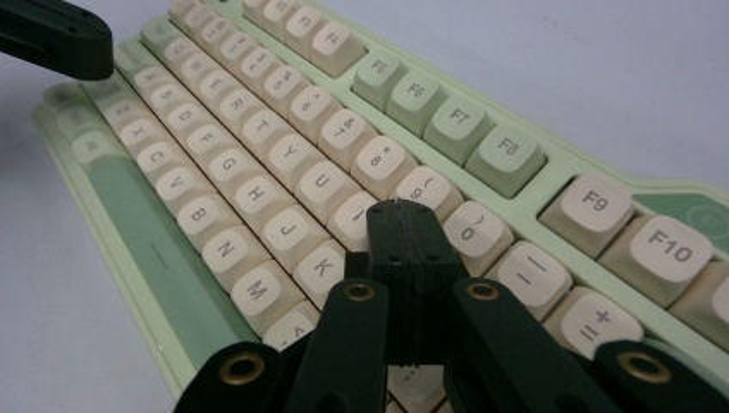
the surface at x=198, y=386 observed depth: 2.0 inches
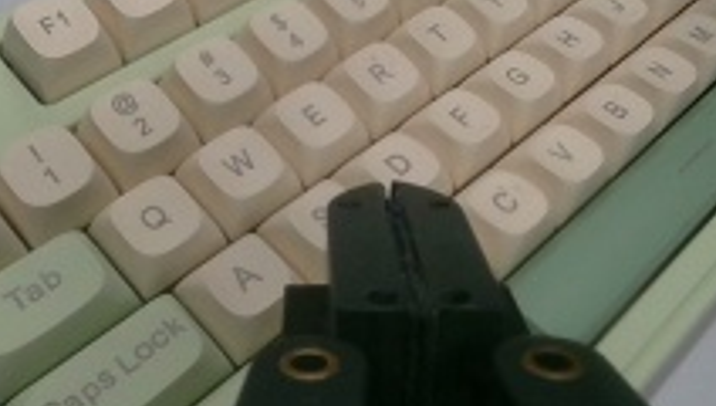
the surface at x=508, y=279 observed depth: 5.3 inches
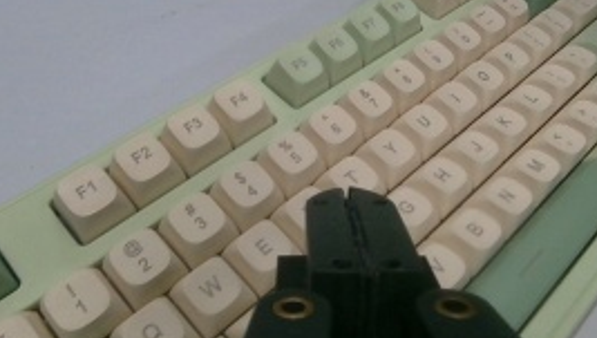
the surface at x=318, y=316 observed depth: 2.5 inches
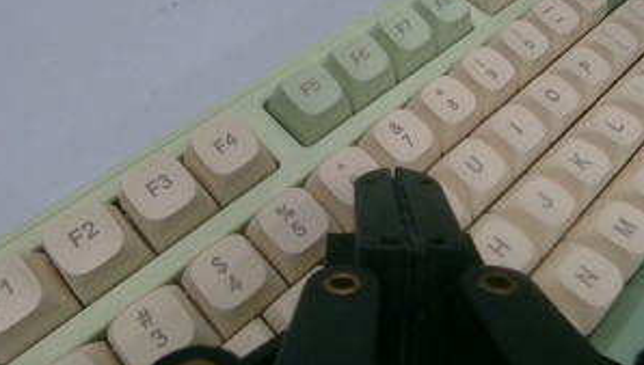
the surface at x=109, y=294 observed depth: 4.2 inches
